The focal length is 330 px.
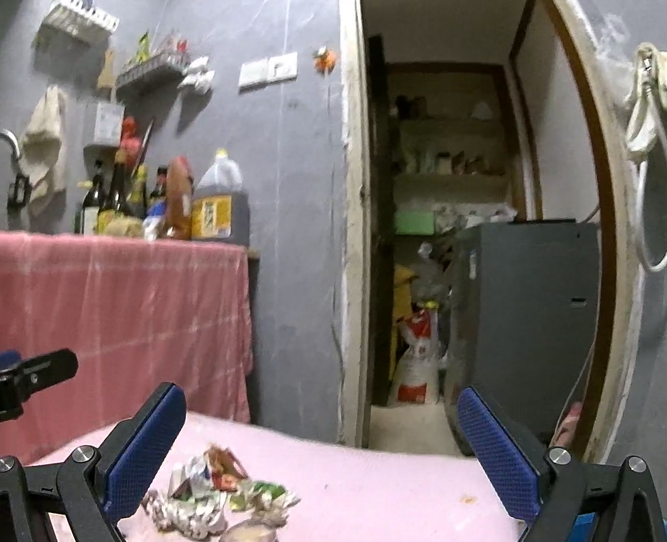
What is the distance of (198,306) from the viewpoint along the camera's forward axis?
0.53m

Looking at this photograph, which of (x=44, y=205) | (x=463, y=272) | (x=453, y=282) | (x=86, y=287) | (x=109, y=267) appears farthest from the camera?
(x=453, y=282)

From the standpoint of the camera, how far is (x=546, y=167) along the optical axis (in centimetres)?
139.7

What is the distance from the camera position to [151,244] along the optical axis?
0.42m

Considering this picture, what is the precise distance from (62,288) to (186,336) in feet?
0.83

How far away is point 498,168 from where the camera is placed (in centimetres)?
177.9

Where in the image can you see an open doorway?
(453, 256)

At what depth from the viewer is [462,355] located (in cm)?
117.6

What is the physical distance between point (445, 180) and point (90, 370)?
6.524ft

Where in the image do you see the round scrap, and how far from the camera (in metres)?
(250, 536), 0.166 metres

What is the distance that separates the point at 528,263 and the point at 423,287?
75.0 cm

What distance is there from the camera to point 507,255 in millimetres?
956

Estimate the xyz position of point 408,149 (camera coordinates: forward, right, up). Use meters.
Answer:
(1.927, 0.479, 0.771)

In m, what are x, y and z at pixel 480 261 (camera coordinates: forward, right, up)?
(0.979, 0.478, 0.037)

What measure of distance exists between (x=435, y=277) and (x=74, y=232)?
158.0 centimetres

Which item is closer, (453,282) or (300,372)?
(300,372)

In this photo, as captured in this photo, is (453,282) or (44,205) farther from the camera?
(453,282)

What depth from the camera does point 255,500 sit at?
8.30 inches

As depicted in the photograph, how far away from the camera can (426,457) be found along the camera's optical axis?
1.012ft

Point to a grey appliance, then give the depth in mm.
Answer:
(527, 319), 942 mm
